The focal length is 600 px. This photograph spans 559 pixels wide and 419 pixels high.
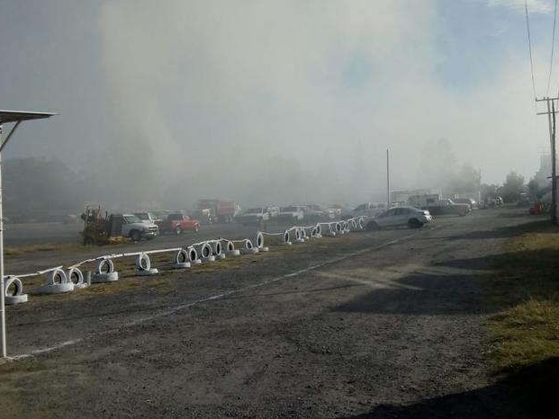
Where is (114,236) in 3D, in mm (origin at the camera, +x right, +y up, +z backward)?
(-9932, -1603, -35722)

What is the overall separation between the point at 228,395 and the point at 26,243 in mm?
34370

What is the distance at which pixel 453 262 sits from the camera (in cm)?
1813

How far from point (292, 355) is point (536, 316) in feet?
13.4

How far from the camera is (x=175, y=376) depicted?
6.69m

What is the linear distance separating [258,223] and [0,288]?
4428 cm

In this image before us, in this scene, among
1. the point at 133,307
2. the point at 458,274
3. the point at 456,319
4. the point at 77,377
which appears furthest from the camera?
the point at 458,274

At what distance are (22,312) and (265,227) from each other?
37.7 meters

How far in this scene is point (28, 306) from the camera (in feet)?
40.2

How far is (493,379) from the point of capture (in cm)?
632

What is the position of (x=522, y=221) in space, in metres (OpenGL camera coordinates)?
(16.88, -0.85, -42.02)

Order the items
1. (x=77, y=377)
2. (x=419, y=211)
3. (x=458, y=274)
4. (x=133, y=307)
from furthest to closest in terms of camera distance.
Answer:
(x=419, y=211) → (x=458, y=274) → (x=133, y=307) → (x=77, y=377)

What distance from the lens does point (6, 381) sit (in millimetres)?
6646

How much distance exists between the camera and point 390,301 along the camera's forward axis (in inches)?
459

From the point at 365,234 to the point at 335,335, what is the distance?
1097 inches

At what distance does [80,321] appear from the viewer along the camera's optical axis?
10300 millimetres

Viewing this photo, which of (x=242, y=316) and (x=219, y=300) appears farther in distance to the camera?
(x=219, y=300)

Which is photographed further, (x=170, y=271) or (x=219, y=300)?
(x=170, y=271)

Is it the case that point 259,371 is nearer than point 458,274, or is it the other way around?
point 259,371

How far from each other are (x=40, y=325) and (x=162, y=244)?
23.1 m

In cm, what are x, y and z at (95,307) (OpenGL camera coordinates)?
(-364, -196, -1175)

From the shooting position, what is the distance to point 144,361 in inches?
289

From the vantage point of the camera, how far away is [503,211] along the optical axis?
66508mm
